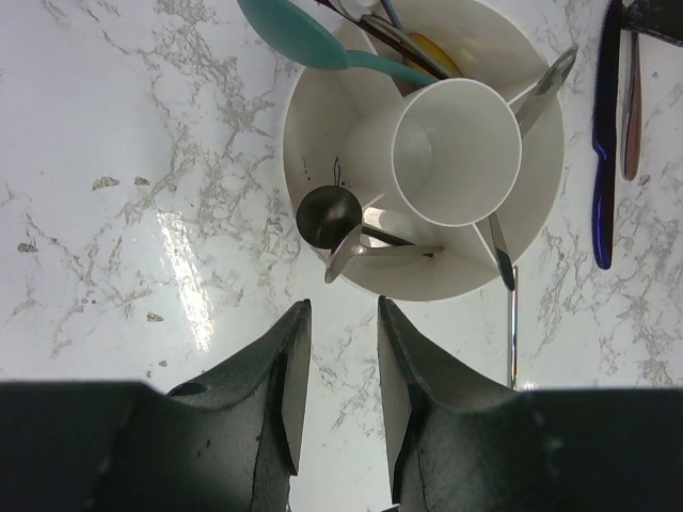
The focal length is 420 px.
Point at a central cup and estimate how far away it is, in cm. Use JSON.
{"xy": [438, 157], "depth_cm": 26.3}
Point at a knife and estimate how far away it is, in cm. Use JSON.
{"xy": [608, 59], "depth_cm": 31.5}
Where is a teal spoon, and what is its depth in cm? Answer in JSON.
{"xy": [283, 26], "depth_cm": 13.3}
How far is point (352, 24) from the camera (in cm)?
18.8
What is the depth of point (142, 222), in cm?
26.7
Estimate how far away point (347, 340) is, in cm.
31.6
